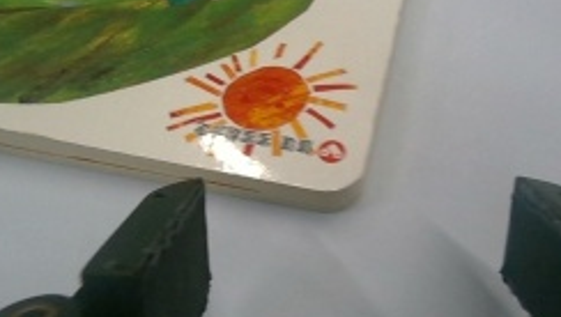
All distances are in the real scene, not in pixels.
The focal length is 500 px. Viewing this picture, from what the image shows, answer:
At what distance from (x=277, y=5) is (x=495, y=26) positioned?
0.228 ft

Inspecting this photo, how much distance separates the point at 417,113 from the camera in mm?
140

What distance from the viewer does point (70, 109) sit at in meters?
0.139

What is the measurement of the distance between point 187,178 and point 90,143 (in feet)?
0.086

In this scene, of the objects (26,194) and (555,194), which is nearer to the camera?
(555,194)

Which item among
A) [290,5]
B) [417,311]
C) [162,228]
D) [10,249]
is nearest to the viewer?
[162,228]

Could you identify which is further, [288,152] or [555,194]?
[288,152]

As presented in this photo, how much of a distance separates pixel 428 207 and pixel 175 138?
66 mm

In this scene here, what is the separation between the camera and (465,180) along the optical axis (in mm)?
124

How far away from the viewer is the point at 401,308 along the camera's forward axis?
107 millimetres

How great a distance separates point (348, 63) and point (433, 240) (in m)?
0.054

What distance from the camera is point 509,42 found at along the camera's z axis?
0.497 feet

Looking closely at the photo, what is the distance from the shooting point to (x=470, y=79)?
0.145 metres

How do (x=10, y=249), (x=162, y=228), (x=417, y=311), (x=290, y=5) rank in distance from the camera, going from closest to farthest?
(x=162, y=228) < (x=417, y=311) < (x=10, y=249) < (x=290, y=5)

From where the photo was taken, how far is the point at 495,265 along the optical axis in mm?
110

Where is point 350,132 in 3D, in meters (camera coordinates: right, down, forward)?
(0.018, -0.006, 0.124)

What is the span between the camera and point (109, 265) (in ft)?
0.219

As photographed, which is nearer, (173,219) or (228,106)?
(173,219)

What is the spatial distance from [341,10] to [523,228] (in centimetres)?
9.2

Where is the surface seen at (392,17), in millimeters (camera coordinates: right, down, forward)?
(33, -42, 148)

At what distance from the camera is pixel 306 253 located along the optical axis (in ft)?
0.388

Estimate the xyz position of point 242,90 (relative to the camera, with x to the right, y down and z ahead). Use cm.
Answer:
(-1.0, -1.8, 13.6)

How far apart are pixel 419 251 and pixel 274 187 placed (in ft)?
0.124
